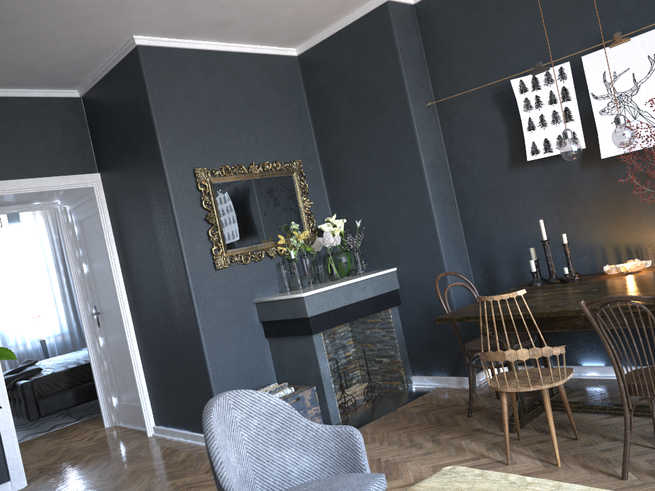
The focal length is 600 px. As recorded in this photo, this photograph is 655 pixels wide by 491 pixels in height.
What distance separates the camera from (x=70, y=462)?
190 inches

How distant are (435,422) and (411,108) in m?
2.25

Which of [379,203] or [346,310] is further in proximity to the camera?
[379,203]

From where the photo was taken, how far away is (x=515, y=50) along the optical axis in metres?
4.13

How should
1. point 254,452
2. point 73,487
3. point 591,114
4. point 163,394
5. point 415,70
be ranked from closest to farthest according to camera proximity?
point 254,452, point 591,114, point 73,487, point 415,70, point 163,394

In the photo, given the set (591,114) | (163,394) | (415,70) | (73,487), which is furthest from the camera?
(163,394)

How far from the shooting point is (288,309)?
4341mm

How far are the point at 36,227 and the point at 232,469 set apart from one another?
321 inches

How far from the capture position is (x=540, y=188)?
4.16 meters

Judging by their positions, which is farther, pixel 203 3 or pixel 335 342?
pixel 335 342

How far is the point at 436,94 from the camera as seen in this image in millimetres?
4662

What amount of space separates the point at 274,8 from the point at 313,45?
84cm

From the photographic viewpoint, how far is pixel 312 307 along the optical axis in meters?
4.23

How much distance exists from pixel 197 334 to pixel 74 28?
2211mm

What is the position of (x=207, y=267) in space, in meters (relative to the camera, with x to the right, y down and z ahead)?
(-0.88, 0.16, 4.41)

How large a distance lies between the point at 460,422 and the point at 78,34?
3.56 metres

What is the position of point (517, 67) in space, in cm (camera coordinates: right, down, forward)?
(130, -123, 415)

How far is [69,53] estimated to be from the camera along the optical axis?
14.1 feet

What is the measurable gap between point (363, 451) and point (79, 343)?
8067 millimetres

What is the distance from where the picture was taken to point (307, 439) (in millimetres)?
2278

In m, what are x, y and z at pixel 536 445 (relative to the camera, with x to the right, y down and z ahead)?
(1.10, 1.05, 3.14)

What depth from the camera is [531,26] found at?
4027 mm
